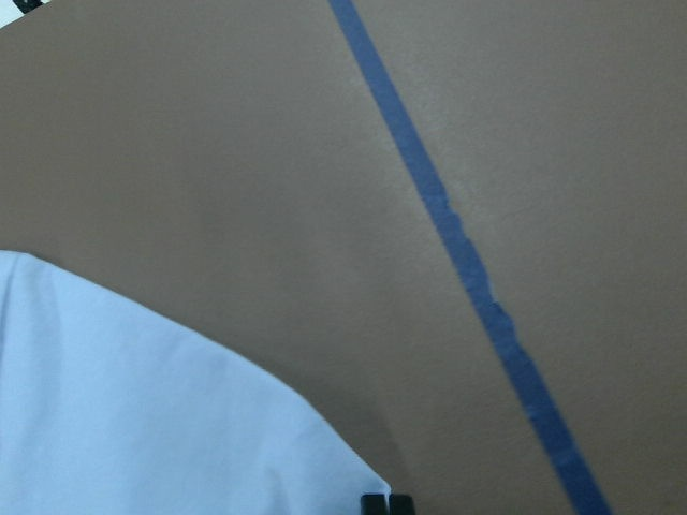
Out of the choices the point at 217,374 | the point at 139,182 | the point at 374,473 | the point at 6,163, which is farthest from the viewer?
the point at 6,163

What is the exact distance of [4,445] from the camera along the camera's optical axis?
20.6 centimetres

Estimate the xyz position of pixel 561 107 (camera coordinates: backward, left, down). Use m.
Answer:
(-0.199, -0.087, -0.060)

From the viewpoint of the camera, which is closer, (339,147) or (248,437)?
(248,437)

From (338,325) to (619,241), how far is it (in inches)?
4.23

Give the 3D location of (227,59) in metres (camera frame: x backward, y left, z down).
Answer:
(-0.252, 0.060, -0.100)

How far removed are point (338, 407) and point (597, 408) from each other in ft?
0.290

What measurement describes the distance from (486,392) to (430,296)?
3.9 cm

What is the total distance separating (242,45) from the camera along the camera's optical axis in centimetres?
25.2

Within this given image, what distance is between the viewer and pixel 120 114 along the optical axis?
258 millimetres

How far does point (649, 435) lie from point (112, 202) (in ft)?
0.792

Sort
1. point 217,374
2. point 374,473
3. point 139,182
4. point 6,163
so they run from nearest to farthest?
point 374,473, point 217,374, point 139,182, point 6,163

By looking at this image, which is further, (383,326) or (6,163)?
(6,163)

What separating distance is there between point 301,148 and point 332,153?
0.015m

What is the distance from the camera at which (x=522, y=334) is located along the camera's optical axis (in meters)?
0.176

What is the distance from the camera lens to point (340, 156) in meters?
0.218

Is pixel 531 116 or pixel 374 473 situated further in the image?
pixel 531 116

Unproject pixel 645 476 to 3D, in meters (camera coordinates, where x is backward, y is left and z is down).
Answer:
(-0.154, -0.094, 0.069)

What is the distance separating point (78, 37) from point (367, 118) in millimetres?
188

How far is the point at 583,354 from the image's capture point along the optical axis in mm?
169

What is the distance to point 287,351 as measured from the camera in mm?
196

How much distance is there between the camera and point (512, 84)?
0.208 meters

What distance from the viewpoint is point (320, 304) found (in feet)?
0.652
